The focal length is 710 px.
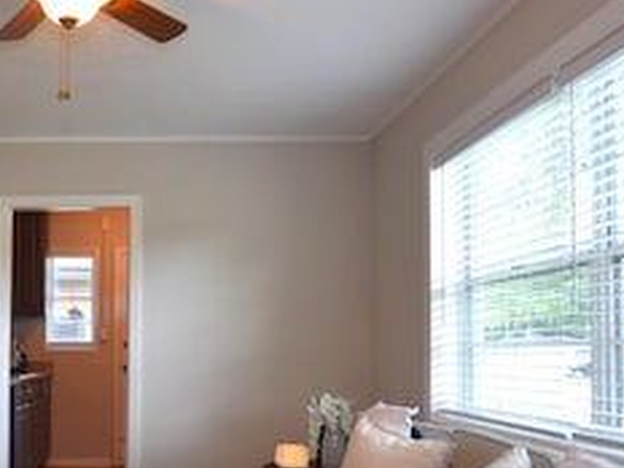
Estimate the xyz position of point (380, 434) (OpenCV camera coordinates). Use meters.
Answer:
(0.25, 0.81, 2.96)

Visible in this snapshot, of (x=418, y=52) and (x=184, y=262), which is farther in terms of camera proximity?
(x=184, y=262)

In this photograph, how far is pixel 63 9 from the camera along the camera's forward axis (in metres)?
2.28

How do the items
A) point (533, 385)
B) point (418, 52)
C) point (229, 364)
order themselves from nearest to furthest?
point (533, 385) < point (418, 52) < point (229, 364)

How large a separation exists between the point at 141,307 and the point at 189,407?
713 millimetres

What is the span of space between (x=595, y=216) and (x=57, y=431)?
554 centimetres

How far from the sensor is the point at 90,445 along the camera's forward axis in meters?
6.70

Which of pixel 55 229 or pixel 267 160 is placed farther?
pixel 55 229

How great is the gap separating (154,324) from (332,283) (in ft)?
3.81

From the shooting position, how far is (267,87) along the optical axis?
13.0ft

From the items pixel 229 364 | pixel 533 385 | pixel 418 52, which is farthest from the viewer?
pixel 229 364

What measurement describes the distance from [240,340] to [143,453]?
958 mm

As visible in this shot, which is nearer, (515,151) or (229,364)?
(515,151)

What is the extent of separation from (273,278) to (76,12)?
105 inches

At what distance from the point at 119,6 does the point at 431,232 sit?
2078mm

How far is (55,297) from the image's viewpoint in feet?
22.5

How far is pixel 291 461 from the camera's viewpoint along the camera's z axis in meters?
3.66

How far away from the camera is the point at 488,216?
347cm

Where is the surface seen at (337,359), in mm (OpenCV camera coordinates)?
(131, 812, 4719)

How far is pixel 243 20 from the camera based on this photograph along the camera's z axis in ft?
10.3

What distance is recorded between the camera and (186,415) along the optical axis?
14.6 feet

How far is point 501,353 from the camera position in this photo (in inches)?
129

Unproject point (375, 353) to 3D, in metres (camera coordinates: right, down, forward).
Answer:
(0.35, 0.77, 4.72)
